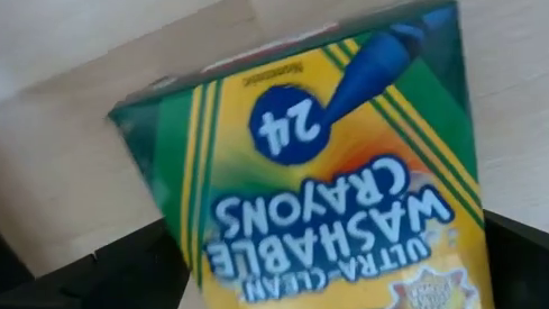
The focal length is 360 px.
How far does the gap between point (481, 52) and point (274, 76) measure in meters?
0.063

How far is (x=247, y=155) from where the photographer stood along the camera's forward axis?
0.078m

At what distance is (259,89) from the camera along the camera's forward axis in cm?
7.4

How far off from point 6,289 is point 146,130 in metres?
0.106

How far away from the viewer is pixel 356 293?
0.083 metres

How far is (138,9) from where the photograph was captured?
4.02 inches

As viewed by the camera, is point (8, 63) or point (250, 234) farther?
point (8, 63)

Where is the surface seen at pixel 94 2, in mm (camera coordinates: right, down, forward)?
(-49, -42, 103)

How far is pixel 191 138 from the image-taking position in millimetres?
78

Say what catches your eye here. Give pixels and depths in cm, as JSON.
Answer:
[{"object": "crayon box", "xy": [320, 182], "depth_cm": 7.8}]

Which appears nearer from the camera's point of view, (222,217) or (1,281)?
(222,217)

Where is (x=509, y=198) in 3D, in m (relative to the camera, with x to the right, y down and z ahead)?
(0.076, 0.014, 0.113)

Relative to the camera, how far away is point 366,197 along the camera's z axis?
7.7 centimetres

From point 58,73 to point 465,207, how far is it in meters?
0.117

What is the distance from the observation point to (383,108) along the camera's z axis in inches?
2.86

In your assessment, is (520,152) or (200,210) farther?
(520,152)

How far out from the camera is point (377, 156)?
75 millimetres

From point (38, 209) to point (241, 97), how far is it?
0.100 meters
